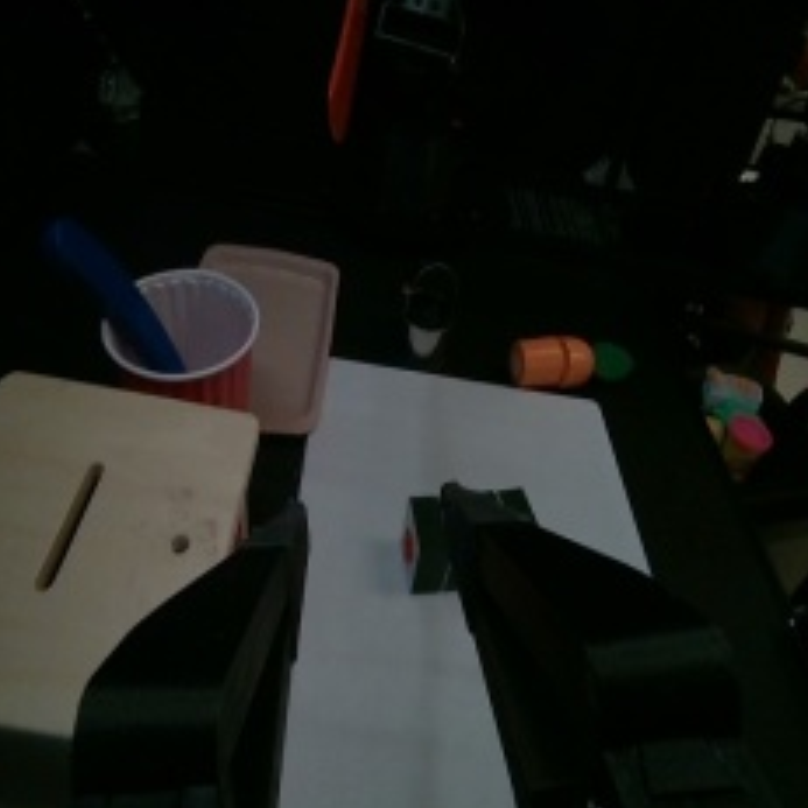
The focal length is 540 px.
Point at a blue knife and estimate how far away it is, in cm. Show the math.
Location: (113, 278)
Edge pixels: (103, 307), (135, 281)
Size in pixels = sqrt((135 - 103)^2 + (307 - 281)^2) = 41 px
Actual size: about 2.5 cm
Depth = focal length * actual size / size in pixels = 540 * 2.5 / 41 = 32.9 cm
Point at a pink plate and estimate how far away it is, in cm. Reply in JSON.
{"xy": [295, 330], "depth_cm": 55.5}
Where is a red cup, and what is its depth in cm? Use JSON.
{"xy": [190, 330], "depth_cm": 40.6}
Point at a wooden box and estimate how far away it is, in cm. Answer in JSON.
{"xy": [71, 540], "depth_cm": 26.2}
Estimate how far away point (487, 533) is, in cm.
10.5
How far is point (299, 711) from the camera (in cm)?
32.7
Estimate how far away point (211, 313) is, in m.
0.400
